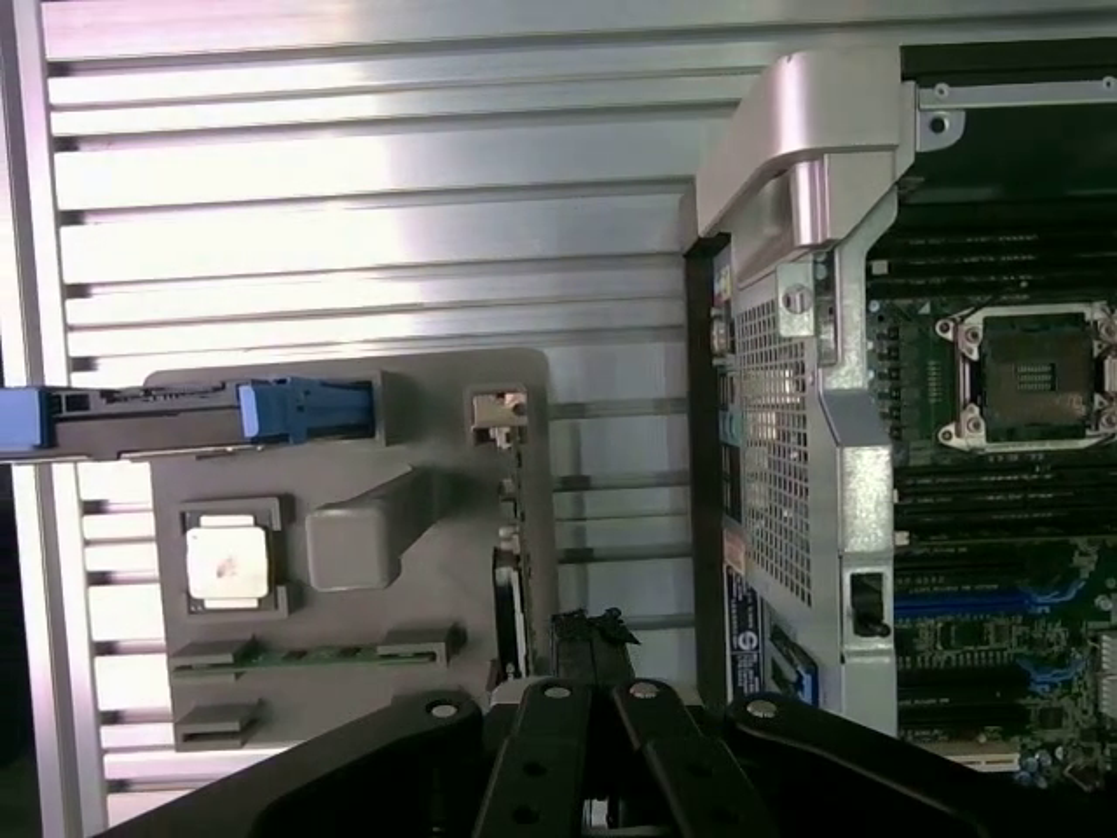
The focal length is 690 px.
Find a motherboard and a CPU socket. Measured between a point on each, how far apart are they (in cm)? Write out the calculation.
Motherboard: pixel (990, 315), depth ≈ 35.2 cm
CPU socket: pixel (1034, 393), depth ≈ 35.3 cm
Difference in the image plane ≈ 4.7 cm
Depth difference = 35.3 - 35.2 = 0.1 cm
Straight-line distance = √(difference in the image plane² + depth difference²) = √(4.7² + 0.1²) = 4.7 cm
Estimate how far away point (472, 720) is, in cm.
9.9
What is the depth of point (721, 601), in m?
0.36
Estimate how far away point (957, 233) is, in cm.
34.9
